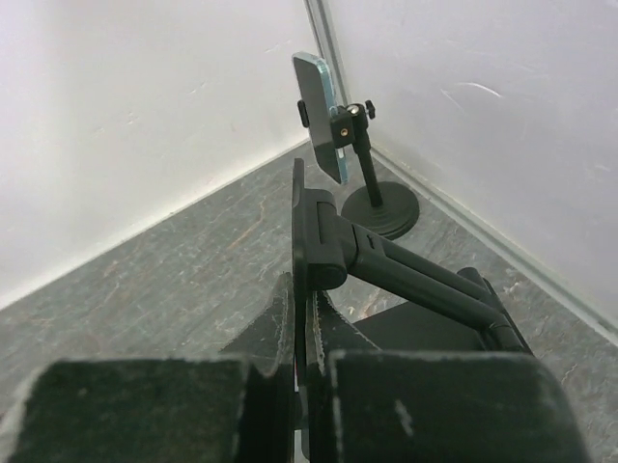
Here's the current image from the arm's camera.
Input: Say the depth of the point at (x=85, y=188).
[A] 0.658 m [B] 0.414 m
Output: A
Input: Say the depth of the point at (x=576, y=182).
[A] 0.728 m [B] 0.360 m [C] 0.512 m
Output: B
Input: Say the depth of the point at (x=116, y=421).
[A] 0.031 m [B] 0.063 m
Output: A
